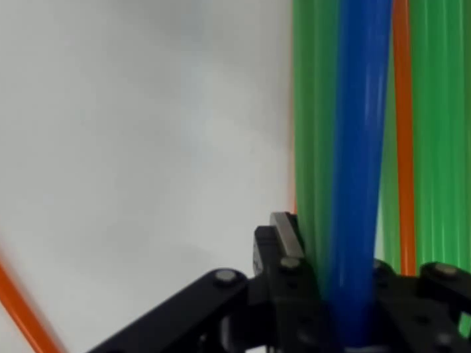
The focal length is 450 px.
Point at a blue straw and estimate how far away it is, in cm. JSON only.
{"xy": [358, 164], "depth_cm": 9.9}
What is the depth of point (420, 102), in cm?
20.3
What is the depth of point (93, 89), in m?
0.183
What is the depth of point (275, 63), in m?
0.192
